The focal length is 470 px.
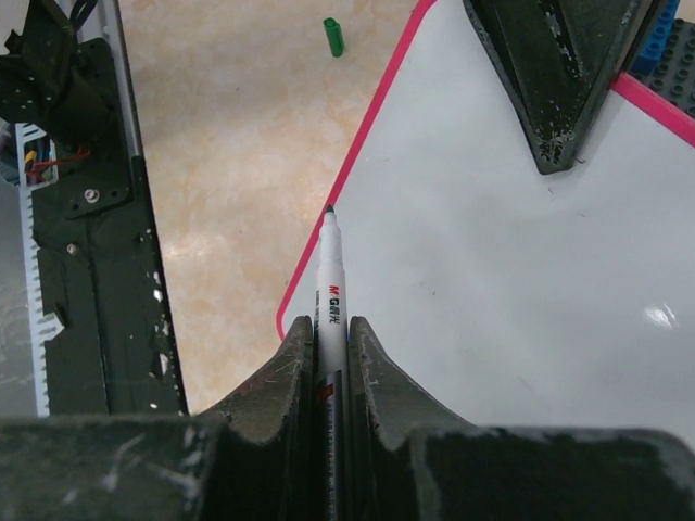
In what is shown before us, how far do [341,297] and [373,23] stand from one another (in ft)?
1.330

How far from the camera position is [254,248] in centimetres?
42.0

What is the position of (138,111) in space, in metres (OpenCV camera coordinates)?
(-0.214, -0.153, 0.479)

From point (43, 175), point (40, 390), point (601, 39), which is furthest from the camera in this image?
point (43, 175)

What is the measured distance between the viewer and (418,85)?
0.697ft

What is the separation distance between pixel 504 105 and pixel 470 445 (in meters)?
0.185

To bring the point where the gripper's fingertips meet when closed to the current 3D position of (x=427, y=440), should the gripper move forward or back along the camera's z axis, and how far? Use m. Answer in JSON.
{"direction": "back", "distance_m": 0.116}

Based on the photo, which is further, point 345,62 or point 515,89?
point 345,62

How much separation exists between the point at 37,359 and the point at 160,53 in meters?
0.327

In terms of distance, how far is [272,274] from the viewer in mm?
411

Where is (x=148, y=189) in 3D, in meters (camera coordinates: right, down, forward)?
(-0.194, -0.069, 0.456)

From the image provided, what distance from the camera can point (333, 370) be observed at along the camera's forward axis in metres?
0.106

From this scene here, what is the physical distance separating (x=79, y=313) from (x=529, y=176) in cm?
39.8

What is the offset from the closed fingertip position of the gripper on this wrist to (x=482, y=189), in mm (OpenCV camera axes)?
(64, -54, 62)

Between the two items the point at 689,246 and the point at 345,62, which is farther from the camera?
the point at 345,62

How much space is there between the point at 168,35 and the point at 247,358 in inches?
14.03

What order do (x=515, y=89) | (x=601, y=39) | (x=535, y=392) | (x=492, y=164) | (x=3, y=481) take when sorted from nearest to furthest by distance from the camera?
(x=3, y=481) → (x=601, y=39) → (x=515, y=89) → (x=492, y=164) → (x=535, y=392)

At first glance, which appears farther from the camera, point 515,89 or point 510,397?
point 510,397

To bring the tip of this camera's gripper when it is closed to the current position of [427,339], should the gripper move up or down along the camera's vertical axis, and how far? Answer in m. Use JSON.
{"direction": "down", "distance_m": 0.022}

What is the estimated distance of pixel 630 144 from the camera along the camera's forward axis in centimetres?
16.6

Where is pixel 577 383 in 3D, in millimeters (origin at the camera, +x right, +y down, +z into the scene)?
(104, 56, 210)

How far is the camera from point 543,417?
227mm

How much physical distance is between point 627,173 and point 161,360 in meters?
0.371

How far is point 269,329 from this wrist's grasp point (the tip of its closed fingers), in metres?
0.260

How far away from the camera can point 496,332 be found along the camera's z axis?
0.231 meters

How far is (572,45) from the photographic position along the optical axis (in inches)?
6.20

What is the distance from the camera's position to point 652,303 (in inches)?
7.05
